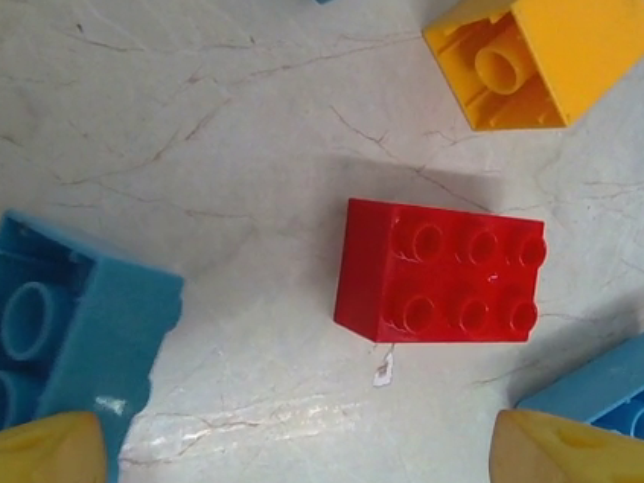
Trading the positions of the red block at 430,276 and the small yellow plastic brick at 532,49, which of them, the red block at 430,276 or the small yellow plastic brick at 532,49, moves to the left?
The small yellow plastic brick.
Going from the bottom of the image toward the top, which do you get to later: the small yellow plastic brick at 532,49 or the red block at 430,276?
The small yellow plastic brick.
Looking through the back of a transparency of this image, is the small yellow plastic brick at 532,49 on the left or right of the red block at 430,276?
Left.
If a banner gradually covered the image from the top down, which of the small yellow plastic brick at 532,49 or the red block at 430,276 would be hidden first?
The small yellow plastic brick.
